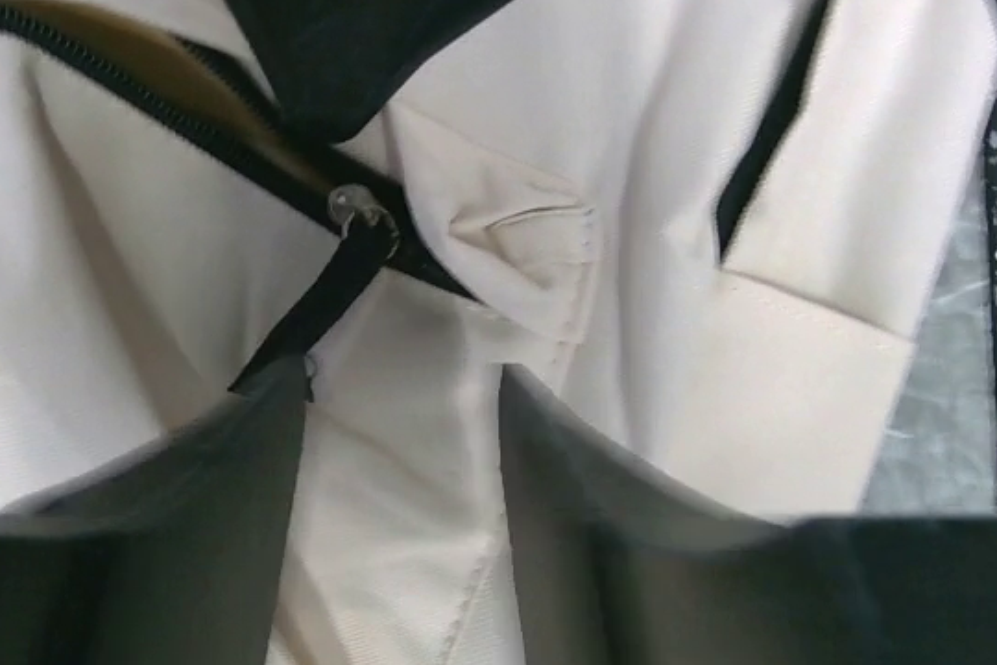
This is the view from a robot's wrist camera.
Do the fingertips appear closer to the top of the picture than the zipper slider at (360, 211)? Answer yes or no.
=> No
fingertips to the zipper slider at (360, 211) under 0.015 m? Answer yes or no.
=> No
